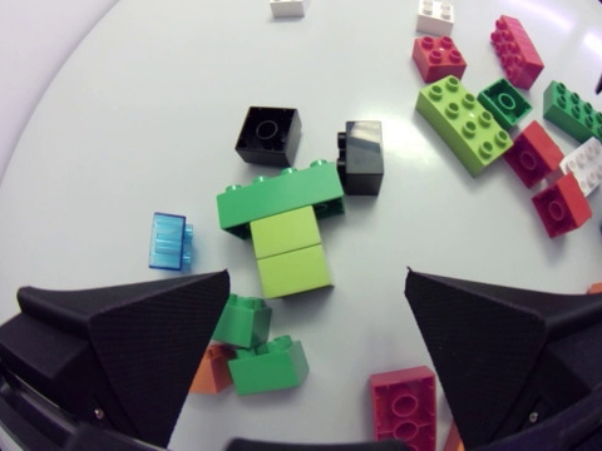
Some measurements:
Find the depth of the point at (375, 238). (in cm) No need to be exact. Estimated at 16 centimetres.
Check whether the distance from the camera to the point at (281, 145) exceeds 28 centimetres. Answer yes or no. No
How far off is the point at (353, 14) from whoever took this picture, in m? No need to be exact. Maybe 0.20 metres.
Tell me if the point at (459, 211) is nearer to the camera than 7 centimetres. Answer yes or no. No
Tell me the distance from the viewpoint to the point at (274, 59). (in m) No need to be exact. I'd estimate 0.20 metres.
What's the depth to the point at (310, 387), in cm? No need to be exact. 14 centimetres.
